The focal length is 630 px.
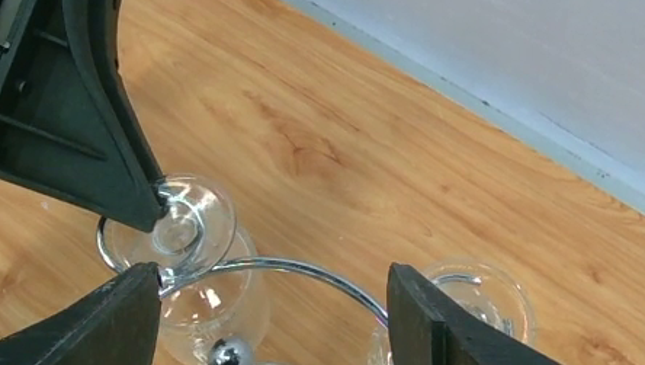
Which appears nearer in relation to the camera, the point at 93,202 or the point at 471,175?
the point at 93,202

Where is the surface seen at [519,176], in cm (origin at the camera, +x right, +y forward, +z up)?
(18.7, 60.4, 0.5)

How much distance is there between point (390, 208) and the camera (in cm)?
57.3

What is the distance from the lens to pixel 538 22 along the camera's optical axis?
575 mm

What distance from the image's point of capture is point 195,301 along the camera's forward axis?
0.965 ft

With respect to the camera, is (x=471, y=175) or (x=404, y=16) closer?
(x=471, y=175)

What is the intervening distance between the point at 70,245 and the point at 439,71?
414mm

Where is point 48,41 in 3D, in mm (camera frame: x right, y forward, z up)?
(-114, 255, 58)

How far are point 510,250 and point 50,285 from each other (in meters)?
0.396

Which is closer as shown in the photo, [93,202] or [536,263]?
[93,202]

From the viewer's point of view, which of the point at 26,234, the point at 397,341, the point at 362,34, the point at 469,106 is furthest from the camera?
the point at 362,34

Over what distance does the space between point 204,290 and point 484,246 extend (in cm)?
33.5

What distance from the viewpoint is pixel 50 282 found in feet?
1.660

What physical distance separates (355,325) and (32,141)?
32.0 cm

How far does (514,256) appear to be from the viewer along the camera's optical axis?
0.555 m

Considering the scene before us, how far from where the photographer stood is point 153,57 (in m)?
0.651

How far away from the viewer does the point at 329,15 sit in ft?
2.378

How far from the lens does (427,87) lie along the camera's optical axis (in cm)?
65.7

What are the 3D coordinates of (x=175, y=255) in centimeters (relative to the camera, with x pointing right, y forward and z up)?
(-6.6, 27.6, -3.3)

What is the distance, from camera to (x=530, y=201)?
0.590 meters

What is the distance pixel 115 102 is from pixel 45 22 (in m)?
0.043

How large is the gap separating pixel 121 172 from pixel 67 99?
3.8 cm

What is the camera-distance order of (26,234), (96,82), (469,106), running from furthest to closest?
(469,106) > (26,234) > (96,82)
